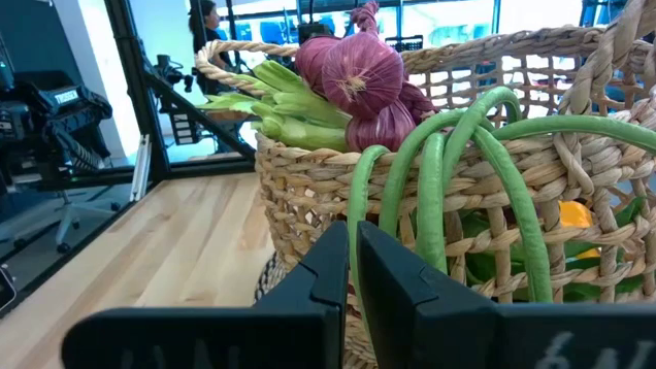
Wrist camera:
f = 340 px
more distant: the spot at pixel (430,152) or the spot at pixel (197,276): the spot at pixel (197,276)
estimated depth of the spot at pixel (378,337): 81 millimeters
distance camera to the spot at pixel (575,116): 139 millimeters
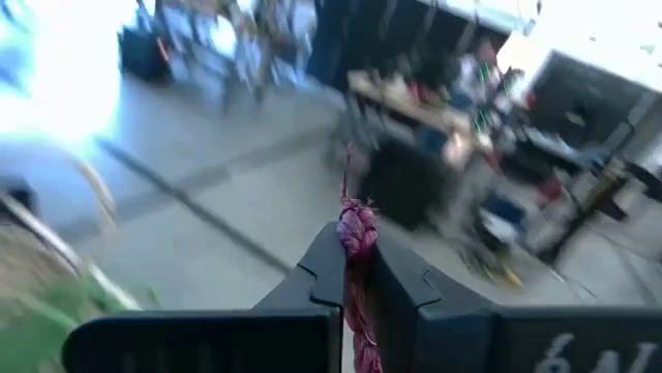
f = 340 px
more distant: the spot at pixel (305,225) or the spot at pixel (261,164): the spot at pixel (261,164)
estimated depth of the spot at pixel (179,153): 2582 millimeters
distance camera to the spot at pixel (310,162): 3164 millimeters
